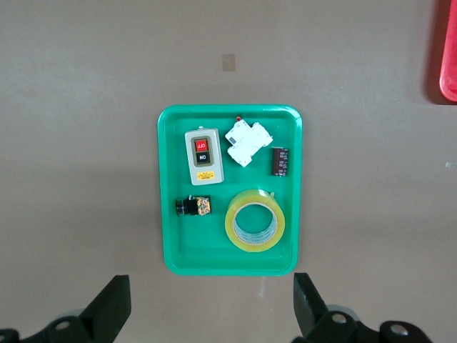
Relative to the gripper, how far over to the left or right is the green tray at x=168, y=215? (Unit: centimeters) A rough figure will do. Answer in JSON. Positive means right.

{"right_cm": -11}

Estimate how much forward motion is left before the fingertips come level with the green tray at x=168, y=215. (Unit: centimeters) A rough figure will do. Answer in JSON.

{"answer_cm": 36}

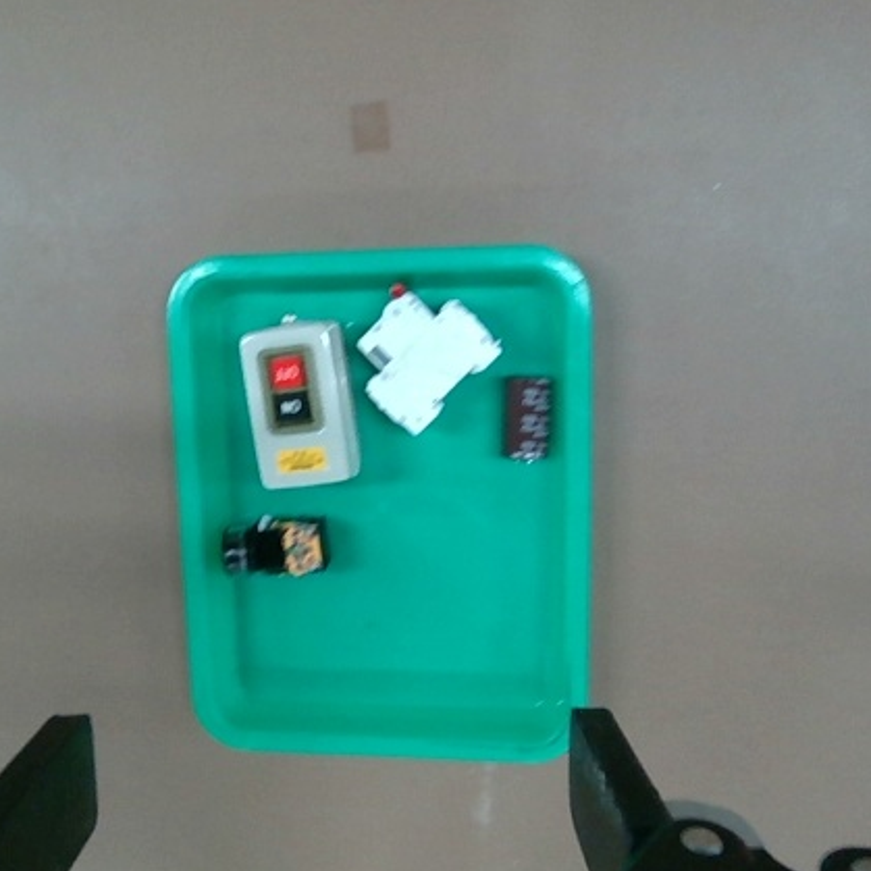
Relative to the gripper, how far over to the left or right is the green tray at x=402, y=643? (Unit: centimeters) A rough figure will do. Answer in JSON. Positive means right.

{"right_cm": 2}

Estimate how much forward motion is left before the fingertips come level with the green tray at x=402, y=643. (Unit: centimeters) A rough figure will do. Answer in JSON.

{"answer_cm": 38}

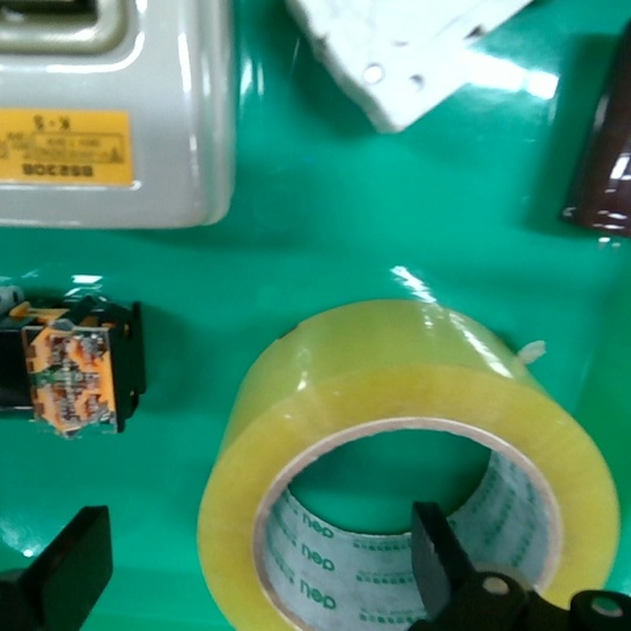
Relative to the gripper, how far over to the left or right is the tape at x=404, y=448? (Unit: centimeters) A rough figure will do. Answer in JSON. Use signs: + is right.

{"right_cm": 5}

